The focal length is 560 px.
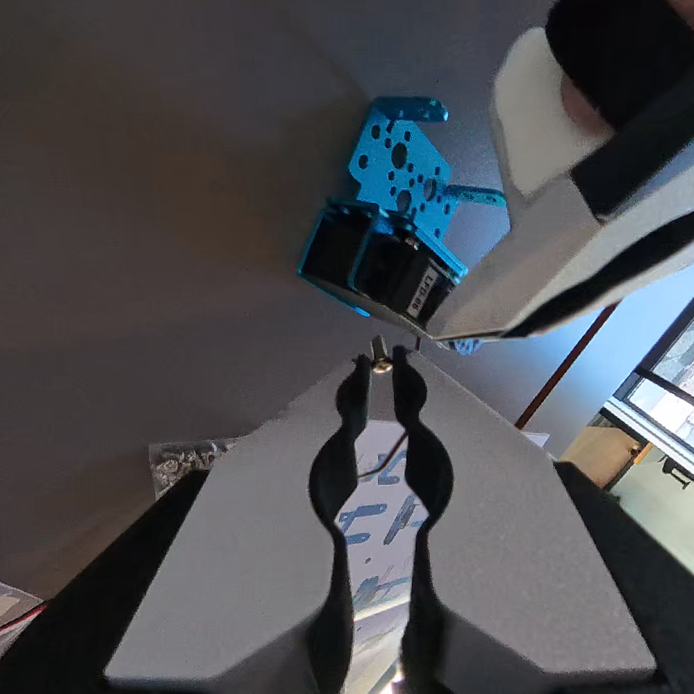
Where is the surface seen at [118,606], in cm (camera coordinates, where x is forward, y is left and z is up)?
(7.1, 2.9, -3.4)

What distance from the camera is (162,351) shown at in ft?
0.614

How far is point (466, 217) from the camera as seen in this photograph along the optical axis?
0.241m

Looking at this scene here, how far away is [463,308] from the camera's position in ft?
0.513

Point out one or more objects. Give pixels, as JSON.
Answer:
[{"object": "small screw", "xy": [377, 347]}]

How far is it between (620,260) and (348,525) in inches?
9.18

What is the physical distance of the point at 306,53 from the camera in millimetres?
162

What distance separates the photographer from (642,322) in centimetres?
46.4

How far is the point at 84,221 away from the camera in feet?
0.495

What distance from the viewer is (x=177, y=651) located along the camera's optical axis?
0.064m

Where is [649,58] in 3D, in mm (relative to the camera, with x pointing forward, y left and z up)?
(117, -62, 57)

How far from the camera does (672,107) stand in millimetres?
107
